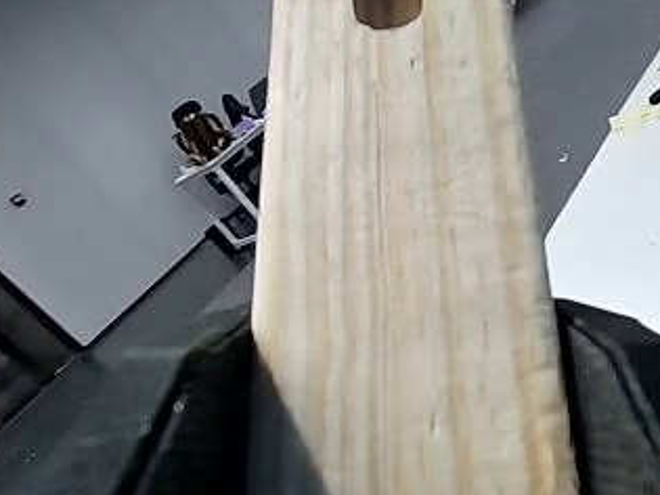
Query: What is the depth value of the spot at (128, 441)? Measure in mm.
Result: 64
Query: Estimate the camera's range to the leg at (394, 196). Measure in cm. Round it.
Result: 9
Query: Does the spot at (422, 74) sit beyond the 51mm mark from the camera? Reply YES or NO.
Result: YES
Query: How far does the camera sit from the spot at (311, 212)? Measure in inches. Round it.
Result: 4
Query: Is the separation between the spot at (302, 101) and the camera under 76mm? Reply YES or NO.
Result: NO
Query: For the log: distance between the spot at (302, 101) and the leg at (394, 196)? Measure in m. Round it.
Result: 0.02
